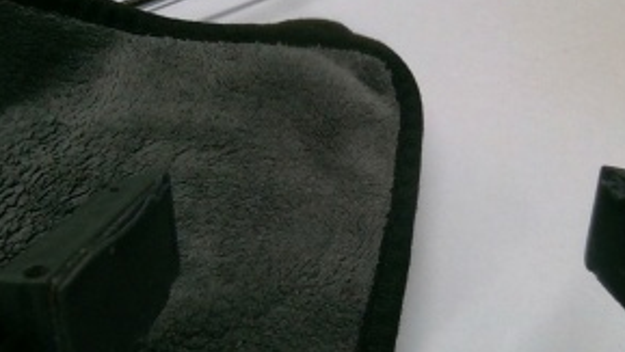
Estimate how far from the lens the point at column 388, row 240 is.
153 millimetres
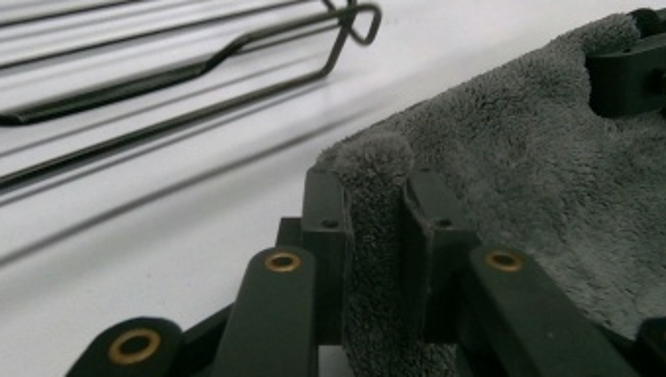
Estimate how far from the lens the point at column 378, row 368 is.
94 millimetres
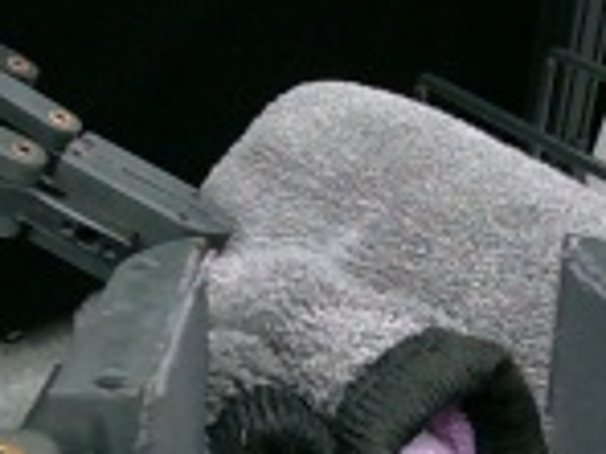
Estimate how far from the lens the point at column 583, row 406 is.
101 millimetres
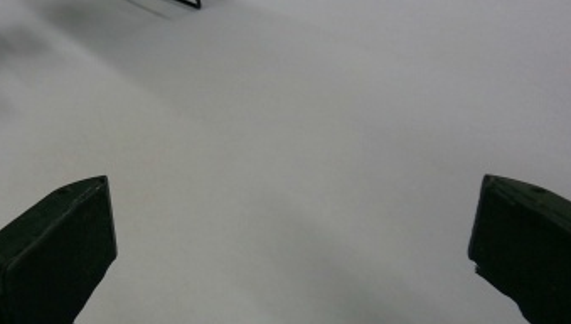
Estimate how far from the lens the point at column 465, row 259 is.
162 millimetres
